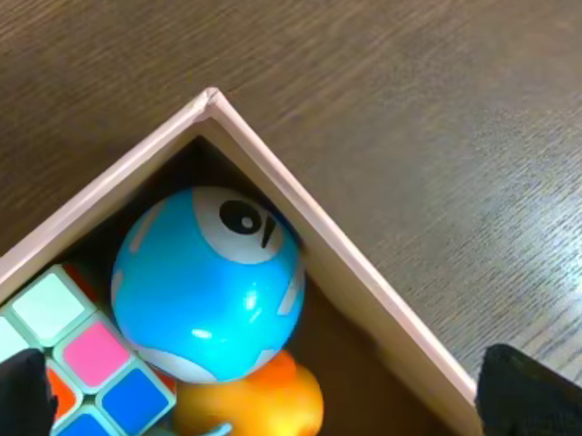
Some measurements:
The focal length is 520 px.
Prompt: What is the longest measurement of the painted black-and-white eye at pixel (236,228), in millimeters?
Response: 27 mm

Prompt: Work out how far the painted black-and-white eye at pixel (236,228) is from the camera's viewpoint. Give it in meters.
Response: 0.145 m

